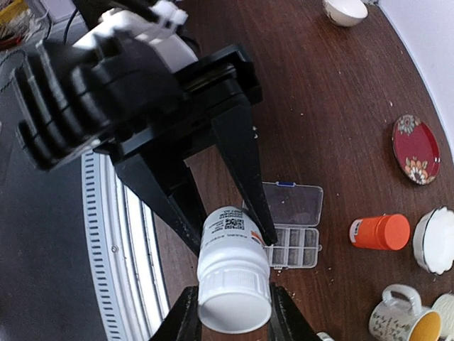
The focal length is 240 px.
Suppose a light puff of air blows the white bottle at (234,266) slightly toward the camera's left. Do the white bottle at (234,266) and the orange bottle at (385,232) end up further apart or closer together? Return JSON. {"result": "further apart"}
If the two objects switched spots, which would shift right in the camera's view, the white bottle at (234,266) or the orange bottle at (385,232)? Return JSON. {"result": "the white bottle"}
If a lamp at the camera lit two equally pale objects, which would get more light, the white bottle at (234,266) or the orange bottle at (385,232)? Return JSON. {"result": "the white bottle"}
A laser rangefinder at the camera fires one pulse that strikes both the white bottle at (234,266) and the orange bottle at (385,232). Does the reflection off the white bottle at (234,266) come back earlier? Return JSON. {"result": "yes"}
